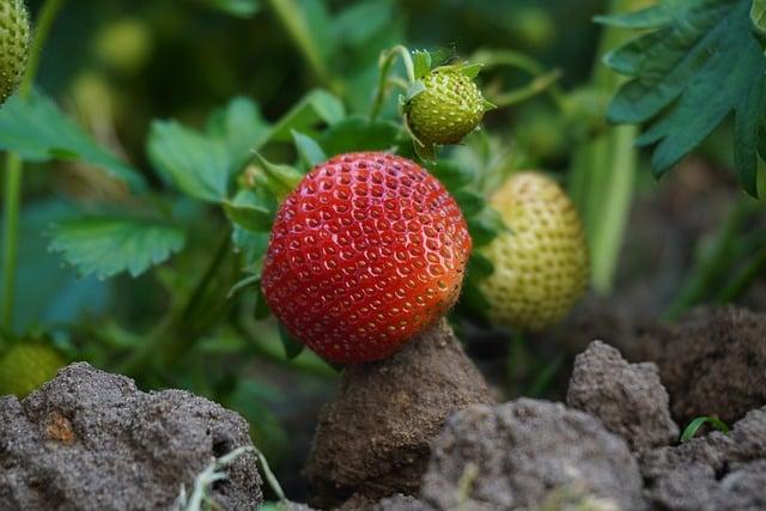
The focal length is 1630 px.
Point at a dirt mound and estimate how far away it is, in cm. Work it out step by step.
Position in the image: (622, 396)
Opposite edges: (577, 357), (673, 440)
Size in the image = √((673 - 577)² + (440 - 357)²) = 127 px
True size ≈ 2.0 cm
Distance = focal length · true size / size in the image = 1630 · 2.0 / 127 = 25.7 cm
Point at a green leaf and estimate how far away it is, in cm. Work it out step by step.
Position in the image: (115, 244)
Opposite edges: (50, 244), (184, 242)
Size in the image = √((184 - 50)² + (244 - 242)²) = 134 px
True size ≈ 2.6 cm
Distance = focal length · true size / size in the image = 1630 · 2.6 / 134 = 31.6 cm
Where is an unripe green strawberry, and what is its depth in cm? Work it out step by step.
Position in the image: (535, 254)
Opposite edges: (533, 330), (539, 174)
Size in the image = √((539 - 533)² + (330 - 174)²) = 156 px
True size ≈ 3.1 cm
Distance = focal length · true size / size in the image = 1630 · 3.1 / 156 = 32.4 cm
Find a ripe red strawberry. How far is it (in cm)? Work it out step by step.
Position in the image: (365, 255)
Opposite edges: (301, 339), (430, 176)
Size in the image = √((430 - 301)² + (339 - 176)²) = 208 px
True size ≈ 3.4 cm
Distance = focal length · true size / size in the image = 1630 · 3.4 / 208 = 26.6 cm
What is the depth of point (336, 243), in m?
0.26
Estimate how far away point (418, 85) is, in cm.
26.4
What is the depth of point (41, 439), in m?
0.25
